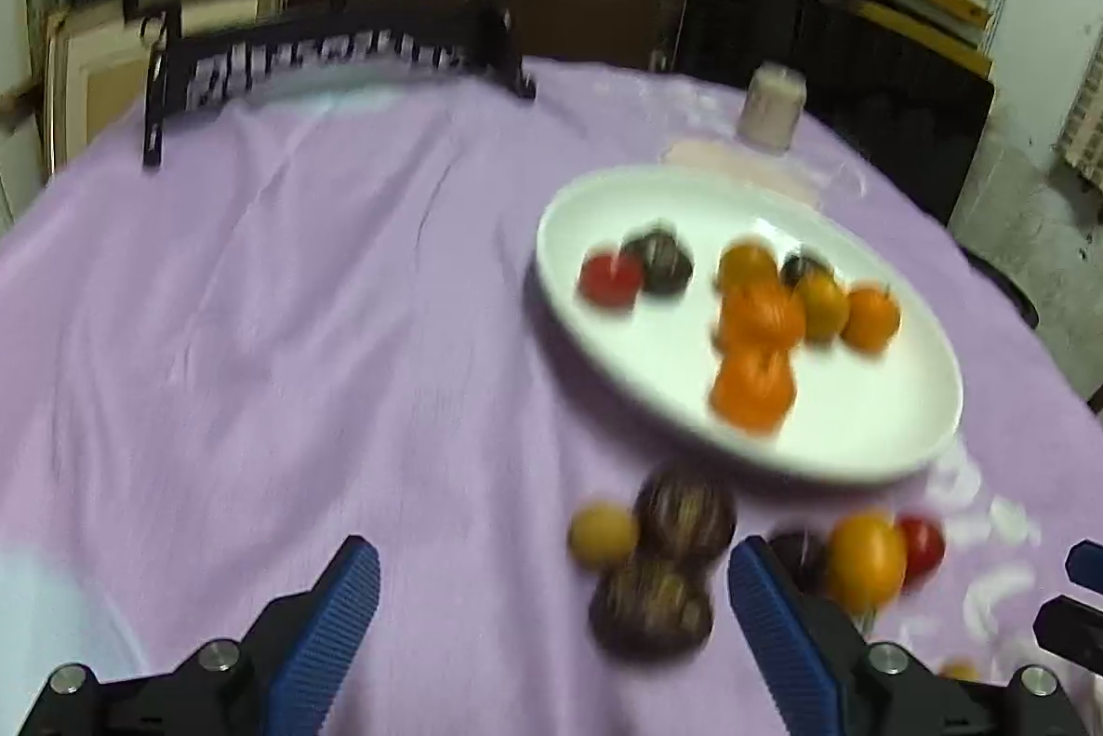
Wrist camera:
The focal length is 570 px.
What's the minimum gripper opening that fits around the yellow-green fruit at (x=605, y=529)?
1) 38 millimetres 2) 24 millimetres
2)
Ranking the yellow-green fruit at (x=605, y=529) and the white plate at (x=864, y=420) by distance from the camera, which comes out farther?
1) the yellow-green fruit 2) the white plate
2)
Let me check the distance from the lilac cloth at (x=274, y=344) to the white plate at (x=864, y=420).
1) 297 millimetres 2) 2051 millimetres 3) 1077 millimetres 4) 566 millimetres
1)
